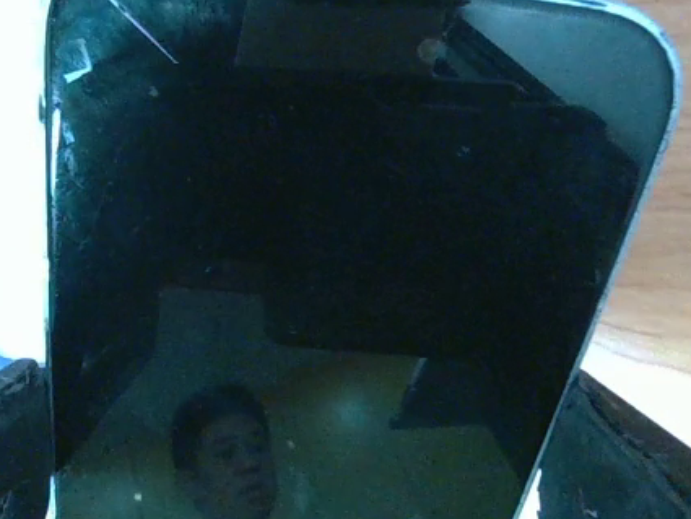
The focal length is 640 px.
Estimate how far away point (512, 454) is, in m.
0.087
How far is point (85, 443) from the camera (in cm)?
9.0
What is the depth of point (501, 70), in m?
0.073
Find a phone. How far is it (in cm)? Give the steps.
Location: (348, 184)
Edges: (49, 248), (623, 248)
Size in pixels = 623 - 49 = 574 px
True size ≈ 7.3 cm
Depth = focal length · true size / size in pixels = 640 · 7.3 / 574 = 8.1 cm
